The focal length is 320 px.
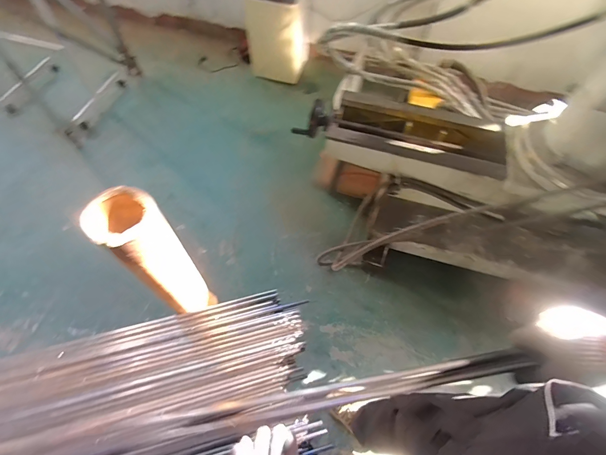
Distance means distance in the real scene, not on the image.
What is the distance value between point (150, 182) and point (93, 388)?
4.612 ft

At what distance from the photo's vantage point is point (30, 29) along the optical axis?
1.80m

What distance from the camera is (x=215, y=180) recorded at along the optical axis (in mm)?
1728

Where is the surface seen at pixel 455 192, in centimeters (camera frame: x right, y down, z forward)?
(58.0, -13.1, 120.8)

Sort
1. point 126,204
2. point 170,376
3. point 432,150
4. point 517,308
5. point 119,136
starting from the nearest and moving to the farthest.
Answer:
point 126,204 < point 170,376 < point 432,150 < point 517,308 < point 119,136

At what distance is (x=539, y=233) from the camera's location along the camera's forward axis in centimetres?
122.4

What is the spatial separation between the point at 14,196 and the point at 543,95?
9.668 ft

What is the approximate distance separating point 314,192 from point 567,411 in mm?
1375

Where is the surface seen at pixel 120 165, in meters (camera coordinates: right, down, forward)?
(-1.056, -0.357, 1.844)

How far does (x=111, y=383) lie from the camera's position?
0.68 meters

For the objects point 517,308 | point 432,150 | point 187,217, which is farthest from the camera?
point 187,217

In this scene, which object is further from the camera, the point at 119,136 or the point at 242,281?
the point at 119,136

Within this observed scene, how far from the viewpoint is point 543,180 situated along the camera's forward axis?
1.01 metres

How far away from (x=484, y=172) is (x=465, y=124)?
8.77 inches

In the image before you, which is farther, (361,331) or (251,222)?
(251,222)

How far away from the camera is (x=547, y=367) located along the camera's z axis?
1.540ft

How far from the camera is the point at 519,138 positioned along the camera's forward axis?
3.646 ft

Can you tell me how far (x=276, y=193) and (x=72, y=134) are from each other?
1.32 meters

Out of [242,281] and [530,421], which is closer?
[530,421]

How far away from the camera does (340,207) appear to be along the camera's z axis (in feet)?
5.62

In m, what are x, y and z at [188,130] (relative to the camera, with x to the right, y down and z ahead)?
(-0.708, -0.601, 1.968)

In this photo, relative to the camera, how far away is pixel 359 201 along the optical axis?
1.69m

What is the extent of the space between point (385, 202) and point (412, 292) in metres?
0.43
